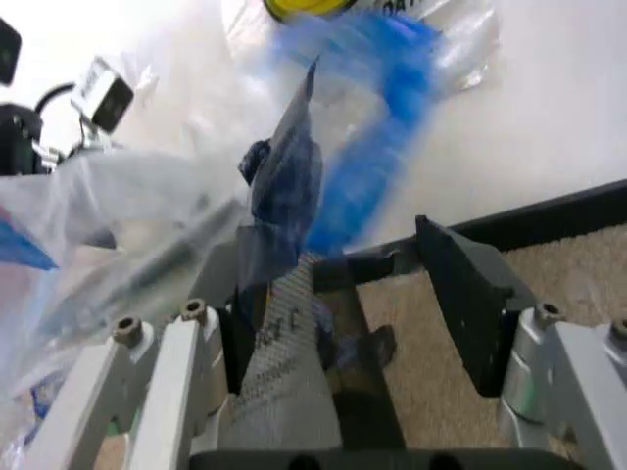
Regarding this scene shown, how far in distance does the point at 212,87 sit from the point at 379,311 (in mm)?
375

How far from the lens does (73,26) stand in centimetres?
51.6

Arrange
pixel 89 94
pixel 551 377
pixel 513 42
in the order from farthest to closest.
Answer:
pixel 513 42
pixel 89 94
pixel 551 377

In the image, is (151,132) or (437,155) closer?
(437,155)

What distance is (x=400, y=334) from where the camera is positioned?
46.9 cm

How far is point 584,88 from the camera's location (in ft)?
1.223

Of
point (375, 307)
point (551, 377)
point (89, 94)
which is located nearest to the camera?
point (551, 377)

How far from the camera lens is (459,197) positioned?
1.533 ft

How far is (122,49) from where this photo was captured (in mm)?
510

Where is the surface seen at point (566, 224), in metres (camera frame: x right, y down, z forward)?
(0.354, -0.012, 0.435)

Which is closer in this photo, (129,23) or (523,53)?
(523,53)

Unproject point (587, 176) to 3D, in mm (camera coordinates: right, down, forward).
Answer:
(361, -58, 411)

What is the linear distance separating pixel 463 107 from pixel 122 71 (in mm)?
532

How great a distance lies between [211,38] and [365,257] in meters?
0.353

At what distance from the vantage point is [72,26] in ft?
1.693

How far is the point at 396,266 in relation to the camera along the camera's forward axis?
53.5 cm

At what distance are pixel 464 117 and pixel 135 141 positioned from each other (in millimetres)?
550

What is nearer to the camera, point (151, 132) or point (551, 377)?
point (551, 377)

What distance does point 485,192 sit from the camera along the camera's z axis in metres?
0.455

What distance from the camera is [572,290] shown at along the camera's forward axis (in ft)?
1.281

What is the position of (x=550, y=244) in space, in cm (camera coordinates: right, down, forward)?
(34.1, 0.9, 44.8)

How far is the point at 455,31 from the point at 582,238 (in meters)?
0.277

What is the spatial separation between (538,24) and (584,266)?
233 millimetres
